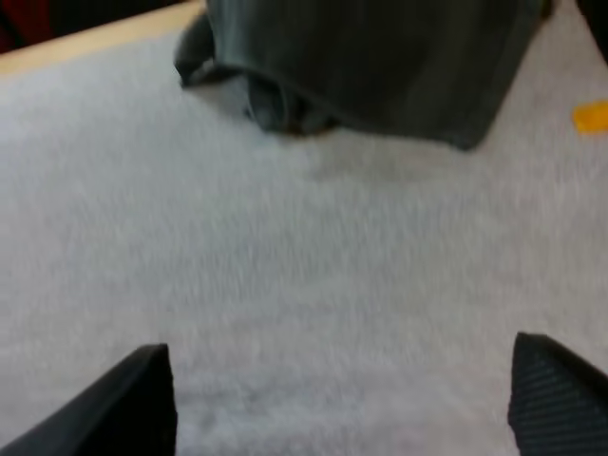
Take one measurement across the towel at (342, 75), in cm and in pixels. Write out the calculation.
Physical size ≈ 26.6 cm
Opposite edges: (180, 75), (515, 75)
Size in the image = 515 - 180 = 335 px
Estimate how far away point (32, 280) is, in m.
0.410
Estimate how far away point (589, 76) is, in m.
0.392
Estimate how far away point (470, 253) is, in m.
0.336
